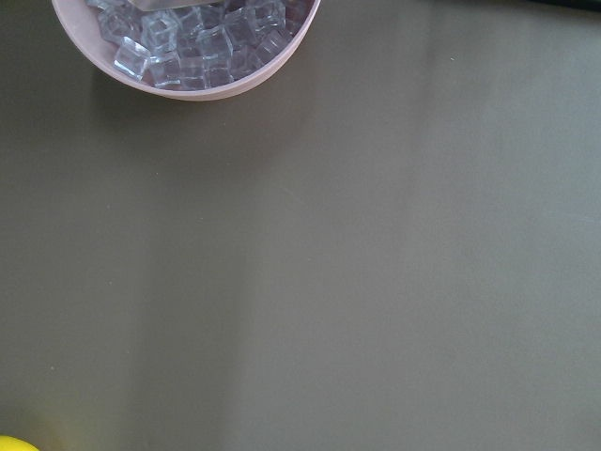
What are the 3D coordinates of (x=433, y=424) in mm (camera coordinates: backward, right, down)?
(-392, 119, 181)

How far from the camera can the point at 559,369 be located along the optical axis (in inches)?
15.37

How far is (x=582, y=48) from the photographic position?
39.2 cm

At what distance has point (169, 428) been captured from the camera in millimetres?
396

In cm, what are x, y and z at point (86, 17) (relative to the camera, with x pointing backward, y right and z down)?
(-33.8, -16.8, -16.1)

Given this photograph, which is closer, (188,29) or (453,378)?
(188,29)

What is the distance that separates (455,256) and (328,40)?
0.746 feet

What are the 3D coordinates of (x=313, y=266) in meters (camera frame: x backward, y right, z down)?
(-0.395, 0.010, 0.038)

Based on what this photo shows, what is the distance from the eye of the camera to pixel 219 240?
15.59 inches

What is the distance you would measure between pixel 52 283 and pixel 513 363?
426 millimetres

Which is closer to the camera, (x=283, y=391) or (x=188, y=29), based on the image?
(x=188, y=29)

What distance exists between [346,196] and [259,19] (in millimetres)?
163

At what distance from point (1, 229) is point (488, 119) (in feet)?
1.500

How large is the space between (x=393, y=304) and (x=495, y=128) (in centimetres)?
18.4

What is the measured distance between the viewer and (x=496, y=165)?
393mm

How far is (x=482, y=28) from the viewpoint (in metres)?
0.394

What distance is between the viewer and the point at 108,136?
39.8 centimetres

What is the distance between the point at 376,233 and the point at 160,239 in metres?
0.197

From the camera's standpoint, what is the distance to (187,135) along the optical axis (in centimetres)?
39.7

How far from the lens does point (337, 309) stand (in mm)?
394
